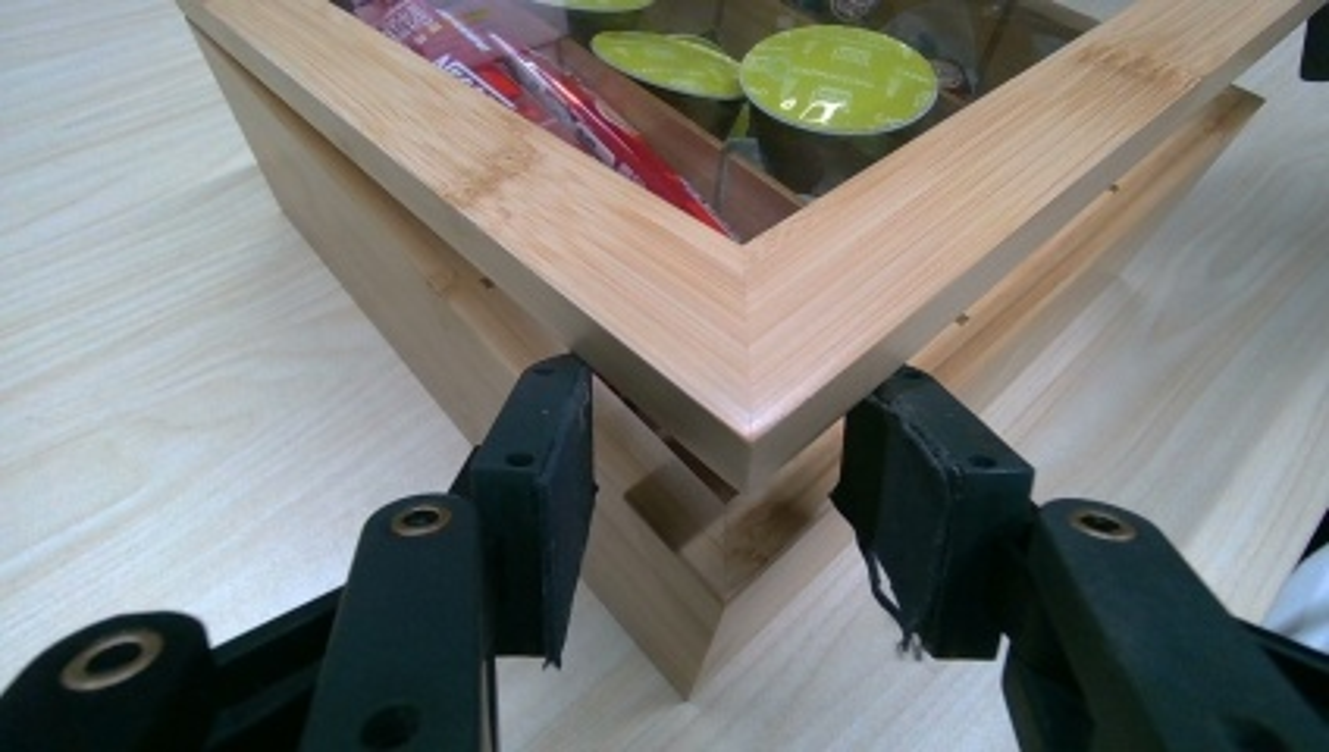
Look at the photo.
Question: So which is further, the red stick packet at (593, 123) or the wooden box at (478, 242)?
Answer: the red stick packet

